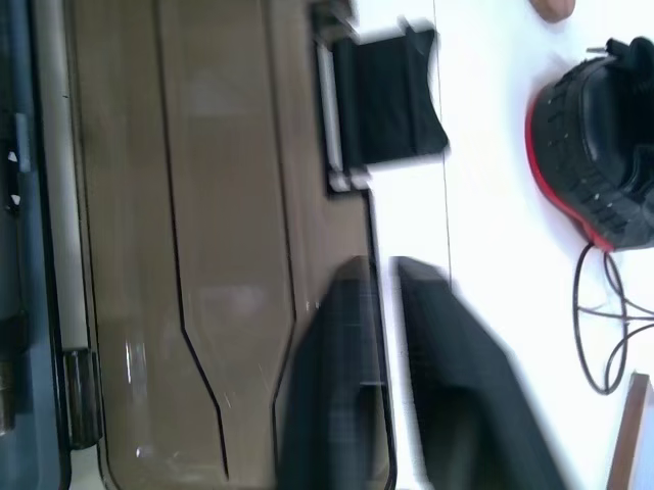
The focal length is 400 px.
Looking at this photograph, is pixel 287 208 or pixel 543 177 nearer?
pixel 287 208

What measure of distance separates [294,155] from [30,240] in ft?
0.28

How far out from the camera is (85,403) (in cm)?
12.7

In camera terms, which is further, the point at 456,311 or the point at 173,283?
the point at 173,283

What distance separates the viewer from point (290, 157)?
12.2 centimetres

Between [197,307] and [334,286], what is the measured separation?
2.69 inches

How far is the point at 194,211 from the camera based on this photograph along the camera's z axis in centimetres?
13.3

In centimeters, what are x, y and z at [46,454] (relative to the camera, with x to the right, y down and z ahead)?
(-8.4, 6.4, 12.1)

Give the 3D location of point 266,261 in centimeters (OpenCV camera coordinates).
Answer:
(-1.7, 0.5, 12.8)

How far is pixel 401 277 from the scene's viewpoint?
0.08m

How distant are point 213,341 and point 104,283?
4.0 cm

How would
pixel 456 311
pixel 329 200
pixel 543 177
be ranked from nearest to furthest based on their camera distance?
pixel 456 311 < pixel 329 200 < pixel 543 177

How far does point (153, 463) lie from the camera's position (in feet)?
0.44

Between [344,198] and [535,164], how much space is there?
24.9 centimetres

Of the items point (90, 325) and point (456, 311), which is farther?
point (90, 325)

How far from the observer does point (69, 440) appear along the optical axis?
126mm

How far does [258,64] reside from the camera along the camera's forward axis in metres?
0.13

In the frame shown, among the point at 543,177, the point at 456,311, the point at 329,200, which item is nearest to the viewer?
the point at 456,311

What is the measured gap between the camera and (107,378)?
133mm

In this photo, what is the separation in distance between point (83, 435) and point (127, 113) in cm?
10.5

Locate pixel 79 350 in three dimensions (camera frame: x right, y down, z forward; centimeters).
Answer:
(-7.7, 3.4, 12.7)

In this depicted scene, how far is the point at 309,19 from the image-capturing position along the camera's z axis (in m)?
0.12

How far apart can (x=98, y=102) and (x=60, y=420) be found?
0.333 feet
